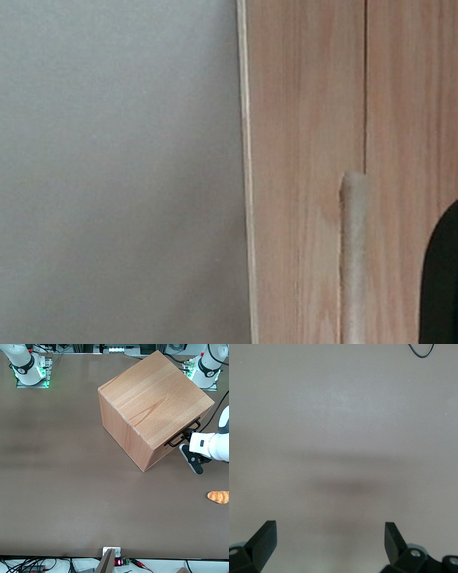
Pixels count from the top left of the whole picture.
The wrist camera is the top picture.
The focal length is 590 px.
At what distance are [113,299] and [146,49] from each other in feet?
0.485

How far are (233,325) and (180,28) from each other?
0.188 m

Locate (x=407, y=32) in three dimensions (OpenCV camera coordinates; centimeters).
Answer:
(5.7, -4.5, 18.6)

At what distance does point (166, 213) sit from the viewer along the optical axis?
36.3 cm

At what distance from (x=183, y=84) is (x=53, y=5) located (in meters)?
0.077

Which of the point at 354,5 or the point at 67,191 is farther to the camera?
the point at 67,191

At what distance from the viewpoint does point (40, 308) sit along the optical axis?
35.4cm

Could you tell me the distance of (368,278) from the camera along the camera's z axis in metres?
0.220

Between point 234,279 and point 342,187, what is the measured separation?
162 mm

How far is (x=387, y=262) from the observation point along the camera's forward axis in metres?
0.205

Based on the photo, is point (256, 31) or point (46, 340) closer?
point (256, 31)

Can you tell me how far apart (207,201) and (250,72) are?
82 millimetres

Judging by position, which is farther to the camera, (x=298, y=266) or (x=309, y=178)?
(x=298, y=266)

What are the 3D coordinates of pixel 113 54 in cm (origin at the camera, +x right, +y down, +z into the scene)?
(-6.2, -6.4, 34.3)

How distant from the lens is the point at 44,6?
332mm

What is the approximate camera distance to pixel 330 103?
244mm

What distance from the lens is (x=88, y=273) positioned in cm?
35.7

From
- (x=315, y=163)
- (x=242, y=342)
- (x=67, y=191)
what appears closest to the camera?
(x=315, y=163)

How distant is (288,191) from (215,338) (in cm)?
13.5

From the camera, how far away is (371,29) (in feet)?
0.684

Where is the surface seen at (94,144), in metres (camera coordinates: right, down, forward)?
(-0.074, -0.014, 0.348)

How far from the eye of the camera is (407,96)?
0.615ft

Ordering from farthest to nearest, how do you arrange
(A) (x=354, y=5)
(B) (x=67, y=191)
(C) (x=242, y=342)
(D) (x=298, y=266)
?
(C) (x=242, y=342) → (B) (x=67, y=191) → (D) (x=298, y=266) → (A) (x=354, y=5)
